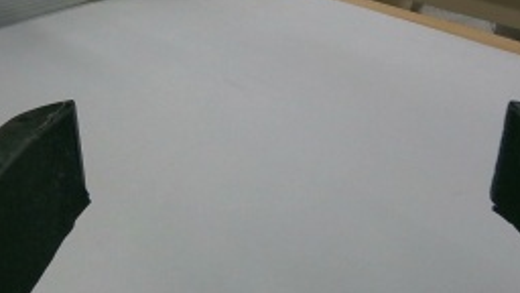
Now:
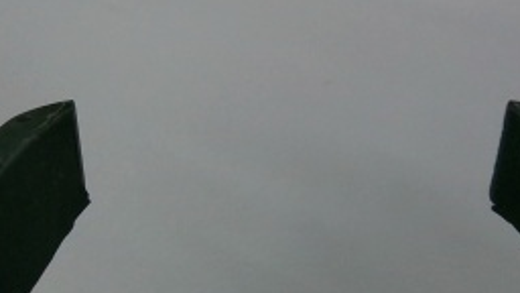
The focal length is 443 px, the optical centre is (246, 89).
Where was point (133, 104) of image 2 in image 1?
[252, 185]
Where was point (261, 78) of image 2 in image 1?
[382, 179]
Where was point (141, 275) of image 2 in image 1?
out of view
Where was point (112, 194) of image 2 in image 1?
[233, 280]
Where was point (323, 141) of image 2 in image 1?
[458, 261]
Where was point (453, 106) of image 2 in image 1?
out of view
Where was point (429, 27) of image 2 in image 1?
out of view
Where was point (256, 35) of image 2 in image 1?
[374, 133]
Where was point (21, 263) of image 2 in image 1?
on the gripper
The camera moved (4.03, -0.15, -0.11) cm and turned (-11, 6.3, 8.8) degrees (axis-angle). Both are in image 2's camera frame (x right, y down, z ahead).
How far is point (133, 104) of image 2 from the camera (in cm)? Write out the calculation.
Same point in image 1: (252, 185)
Lens distortion: small
With the camera's turn undone = (252, 185) rotated by (11, -6.3, -8.8) degrees = (212, 101)
Shift in x = 212 − 133 = 79 px
Pixels from centre = 212 − 246 = -34 px
Depth = (focal length × move right − pixels from centre × move ahead) ÷ shift = (443 × 4.03 − (-34) × (-0.11)) ÷ 79 = (1785.29 − 3.74) ÷ 79 = 1781.55 ÷ 79 = 22.6 cm
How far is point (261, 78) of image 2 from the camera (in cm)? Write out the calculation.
Same point in image 1: (382, 179)
Lens distortion: small
With the camera's turn undone = (382, 179) rotated by (11, -6.3, -8.8) degrees = (334, 75)
Shift in x = 334 − 261 = 73 px
Pixels from centre = 334 − 246 = 88 px
Depth = (focal length × move right − pixels from centre × move ahead) ÷ shift = (443 × 4.03 − 88 × (-0.11)) ÷ 73 = (1785.29 − (-9.68)) ÷ 73 = 1794.97 ÷ 73 = 24.6 cm
